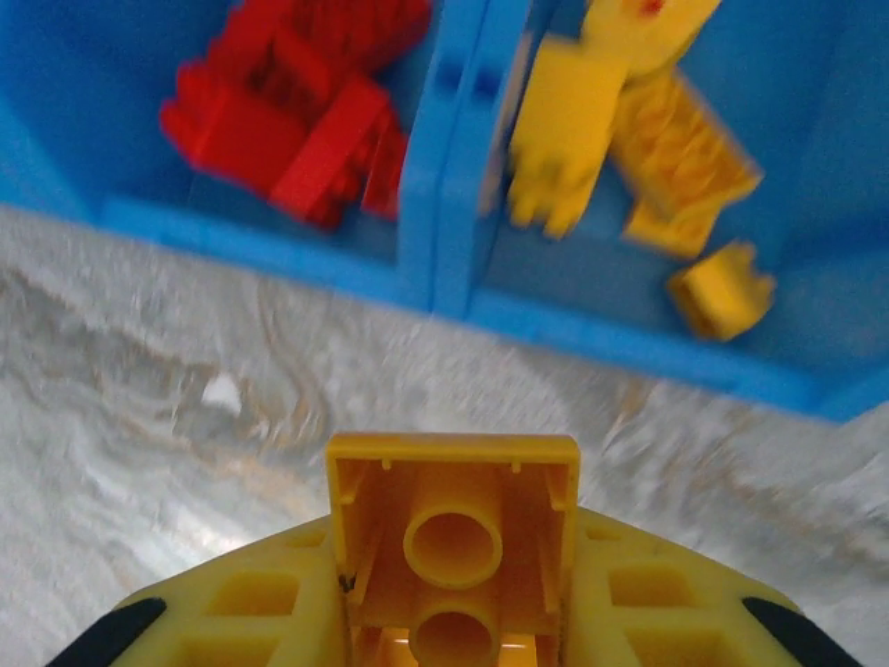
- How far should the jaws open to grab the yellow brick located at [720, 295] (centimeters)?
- 3.5 cm
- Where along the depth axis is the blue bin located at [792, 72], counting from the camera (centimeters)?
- 24.1 cm
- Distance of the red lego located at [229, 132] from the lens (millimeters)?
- 207 mm
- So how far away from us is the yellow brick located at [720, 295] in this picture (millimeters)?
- 214 mm
